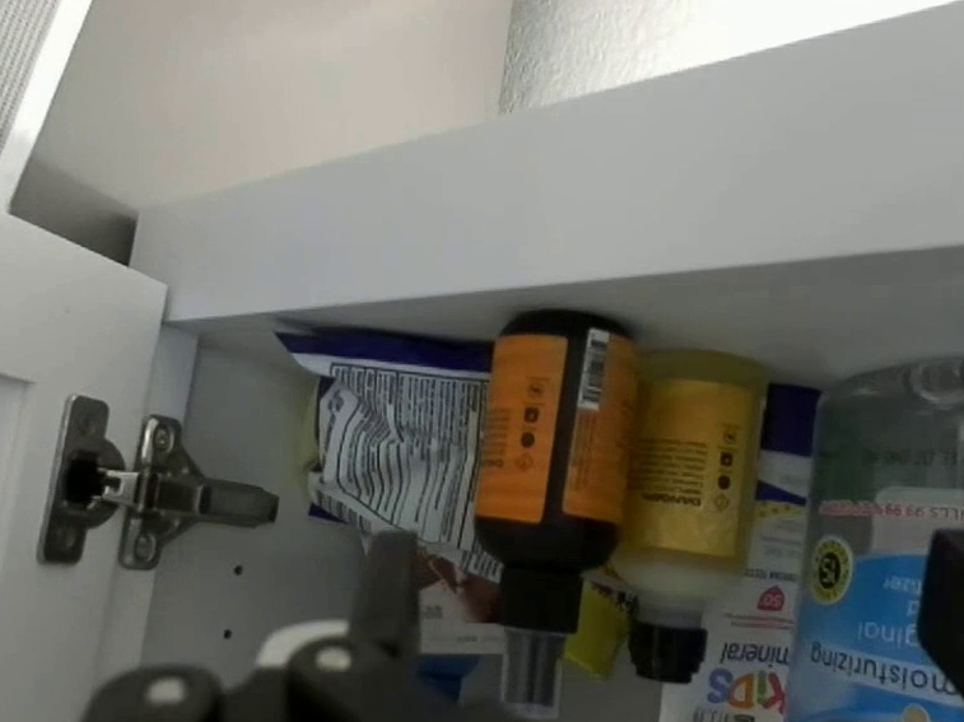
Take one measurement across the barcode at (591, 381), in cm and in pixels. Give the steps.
Actual size ≈ 2.4 cm
Edge pixels: (588, 409), (598, 330)
Apparent size = √((598 - 588)² + (409 - 330)²) = 80 px
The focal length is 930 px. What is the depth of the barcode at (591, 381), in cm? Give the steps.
Distance = focal length × actual size / apparent size = 930 × 2.4 / 80 = 27.9 cm
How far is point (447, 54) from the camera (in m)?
0.63
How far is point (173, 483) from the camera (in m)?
0.39
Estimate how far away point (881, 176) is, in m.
0.21
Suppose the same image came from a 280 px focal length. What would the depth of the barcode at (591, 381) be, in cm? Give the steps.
Distance = focal length × actual size / apparent size = 280 × 2.4 / 80 = 8.4 cm
